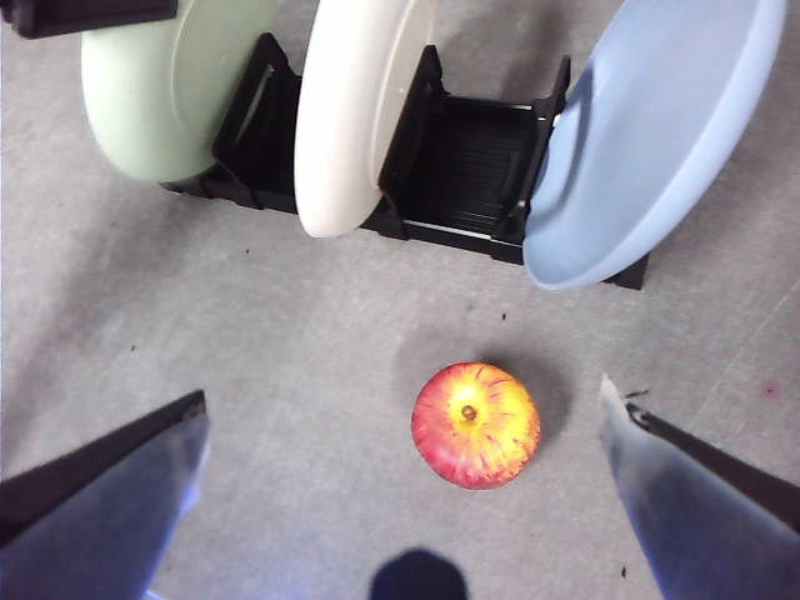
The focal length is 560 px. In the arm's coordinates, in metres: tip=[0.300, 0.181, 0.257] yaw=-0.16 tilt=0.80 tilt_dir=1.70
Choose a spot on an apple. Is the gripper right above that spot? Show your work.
Apple: pixel (475, 424)
Spot straight below the gripper: (511, 482)
Offset right in the picture ≈ -0.012 m
Offset up in the picture ≈ 0.025 m
Picture right, in the arm's axes = (cos(yaw), sin(yaw)) = (cos(-0.16), sin(-0.16)) = (0.987, -0.159)
Picture up, in the arm's axes = (-sin(yaw), cos(yaw)) = (0.159, 0.987)
Move = offset right × picture right + offset up × picture up = -0.012 × (0.987, -0.159) + 0.025 × (0.159, 0.987) = (-0.008, 0.027) m
Target = tip + move = (0.300, 0.181) + (-0.008, 0.027) = (0.292, 0.208) m
Distance to move = √((-0.008)² + 0.027²) = 0.028 m
Lined up (within 0.02 m)? 0.028 ≥ 0.02, so no
